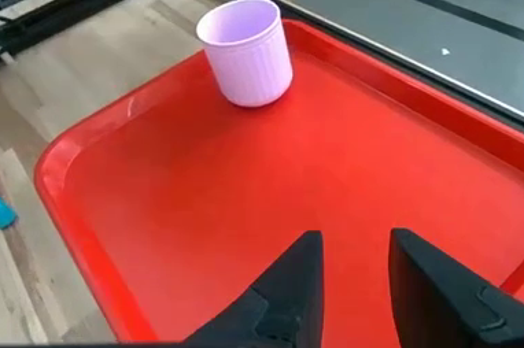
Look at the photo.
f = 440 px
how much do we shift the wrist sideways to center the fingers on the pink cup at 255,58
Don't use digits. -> seven centimetres left
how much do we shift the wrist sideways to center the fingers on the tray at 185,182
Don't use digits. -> fourteen centimetres left
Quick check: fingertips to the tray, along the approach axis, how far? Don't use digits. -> thirty-one centimetres
